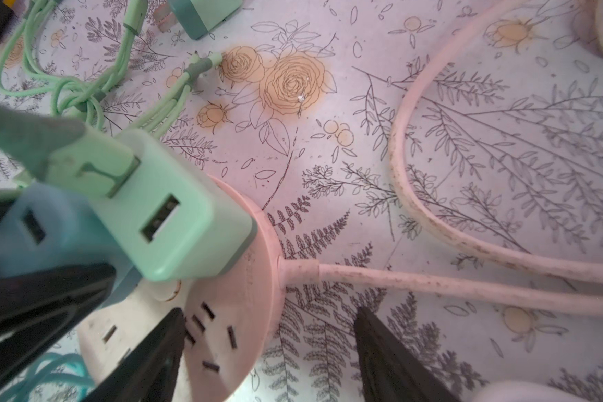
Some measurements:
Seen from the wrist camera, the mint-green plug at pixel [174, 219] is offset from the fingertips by 3 cm to the left.
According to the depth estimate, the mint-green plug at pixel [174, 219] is 7 cm from the camera.
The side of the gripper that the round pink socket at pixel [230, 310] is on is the left.
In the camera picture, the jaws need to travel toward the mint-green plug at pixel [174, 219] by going up.
